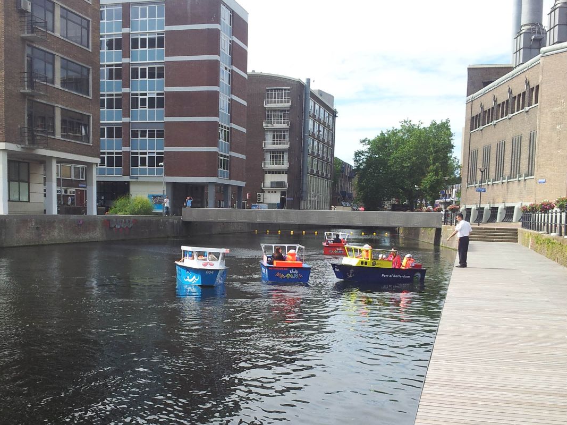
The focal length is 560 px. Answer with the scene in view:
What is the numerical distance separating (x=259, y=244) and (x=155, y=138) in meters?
21.4

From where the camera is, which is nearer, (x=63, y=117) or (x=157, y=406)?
(x=157, y=406)

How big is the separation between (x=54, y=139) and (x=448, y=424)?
4153 centimetres

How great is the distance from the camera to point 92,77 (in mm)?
47385

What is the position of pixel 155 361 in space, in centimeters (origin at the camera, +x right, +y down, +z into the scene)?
(-264, 308, 1152)

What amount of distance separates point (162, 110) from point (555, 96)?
40.1 meters

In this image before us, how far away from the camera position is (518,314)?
514 inches

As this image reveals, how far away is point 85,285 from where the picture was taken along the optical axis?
858 inches

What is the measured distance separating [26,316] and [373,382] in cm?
1042

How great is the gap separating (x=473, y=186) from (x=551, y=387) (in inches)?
2855

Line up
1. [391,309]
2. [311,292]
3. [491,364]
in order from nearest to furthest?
1. [491,364]
2. [391,309]
3. [311,292]

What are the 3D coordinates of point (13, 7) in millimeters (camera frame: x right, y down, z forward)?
(-18503, -14074, 37674)

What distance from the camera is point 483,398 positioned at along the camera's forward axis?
740cm

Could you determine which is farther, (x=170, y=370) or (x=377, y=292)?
(x=377, y=292)

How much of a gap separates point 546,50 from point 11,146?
45048 millimetres

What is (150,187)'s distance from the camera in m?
65.2

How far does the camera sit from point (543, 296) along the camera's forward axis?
15.5 metres

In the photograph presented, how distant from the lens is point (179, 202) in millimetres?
66351

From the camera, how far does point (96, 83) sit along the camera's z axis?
48.2 metres

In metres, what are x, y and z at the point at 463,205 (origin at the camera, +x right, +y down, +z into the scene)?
(25.32, -0.94, 80.83)

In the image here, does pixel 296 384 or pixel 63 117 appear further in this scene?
pixel 63 117

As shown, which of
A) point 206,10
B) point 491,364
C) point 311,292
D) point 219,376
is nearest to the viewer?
point 491,364

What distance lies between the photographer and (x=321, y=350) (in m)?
12.7
